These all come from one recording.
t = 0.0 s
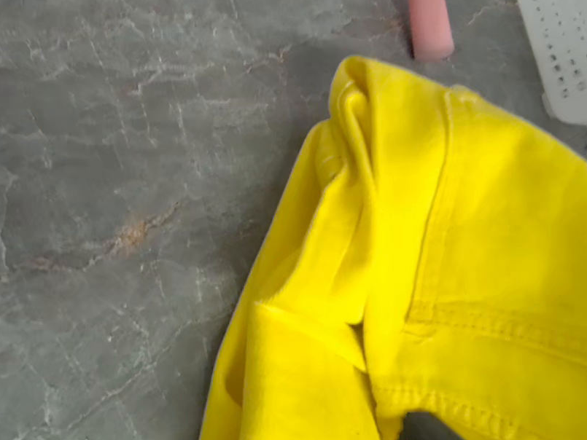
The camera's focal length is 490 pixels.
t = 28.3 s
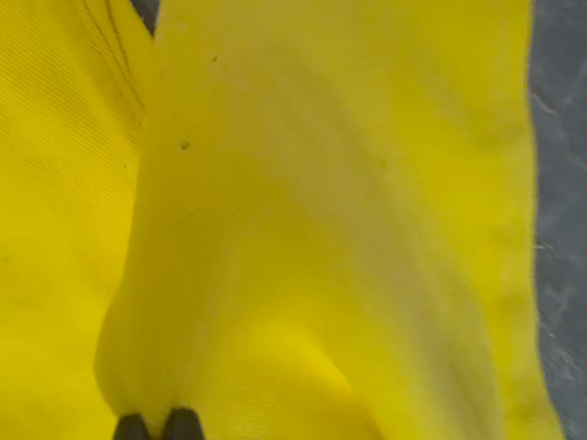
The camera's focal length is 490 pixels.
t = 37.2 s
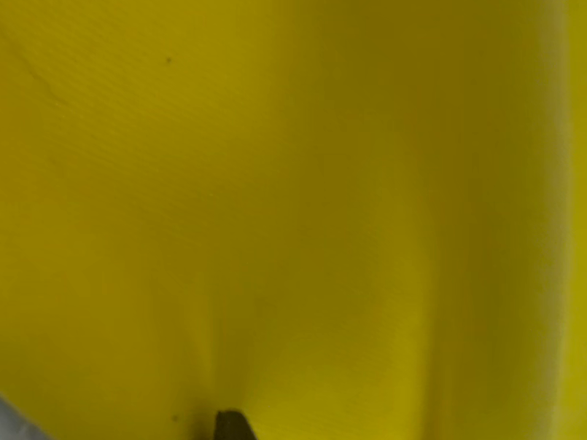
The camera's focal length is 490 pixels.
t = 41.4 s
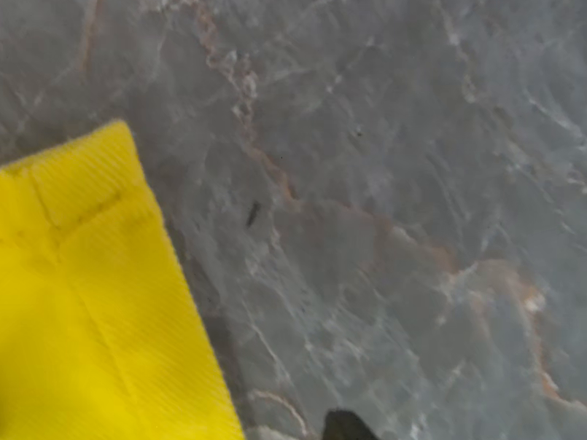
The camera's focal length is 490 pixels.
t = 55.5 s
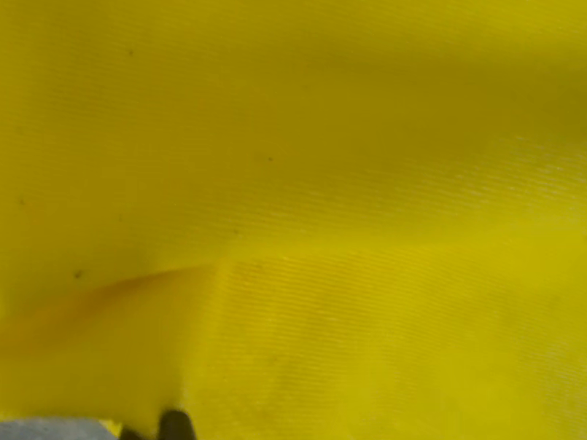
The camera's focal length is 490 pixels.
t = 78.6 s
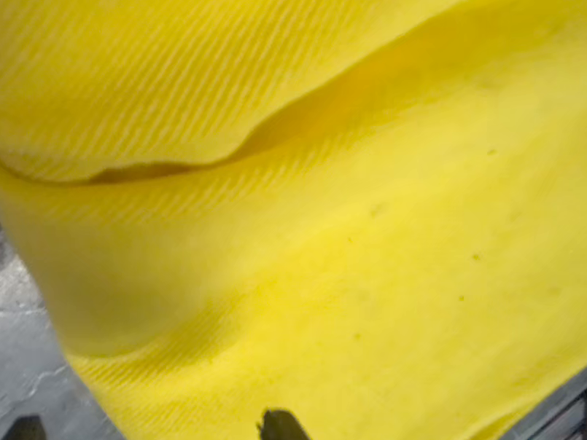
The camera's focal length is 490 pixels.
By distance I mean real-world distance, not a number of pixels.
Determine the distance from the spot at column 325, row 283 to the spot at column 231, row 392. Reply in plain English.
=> About 3.3 centimetres apart.
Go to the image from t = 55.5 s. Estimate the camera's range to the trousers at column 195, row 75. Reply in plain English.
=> It's roughly 9.8 centimetres from the lens.
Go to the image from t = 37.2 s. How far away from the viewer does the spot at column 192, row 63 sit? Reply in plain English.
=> The spot at column 192, row 63 sits about 8.1 centimetres away.
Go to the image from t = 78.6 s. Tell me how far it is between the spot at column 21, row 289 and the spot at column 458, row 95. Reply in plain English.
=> About 10.5 centimetres apart.
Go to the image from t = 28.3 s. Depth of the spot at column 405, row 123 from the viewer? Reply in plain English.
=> Estimated at 19.1 centimetres.
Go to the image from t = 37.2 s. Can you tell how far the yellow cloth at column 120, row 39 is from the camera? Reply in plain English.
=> Its depth is about 7.3 centimetres.
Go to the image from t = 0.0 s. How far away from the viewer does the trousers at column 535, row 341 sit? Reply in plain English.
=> About 25.8 centimetres from the camera.
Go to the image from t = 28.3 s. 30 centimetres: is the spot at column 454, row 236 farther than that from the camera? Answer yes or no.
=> No.
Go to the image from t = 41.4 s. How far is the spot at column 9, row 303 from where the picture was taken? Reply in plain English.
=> 8.8 centimetres.
